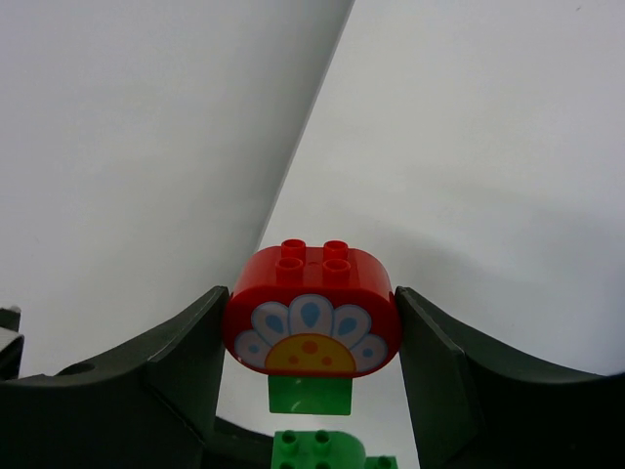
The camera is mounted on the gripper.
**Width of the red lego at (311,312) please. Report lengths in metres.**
0.06

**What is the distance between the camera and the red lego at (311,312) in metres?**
0.13

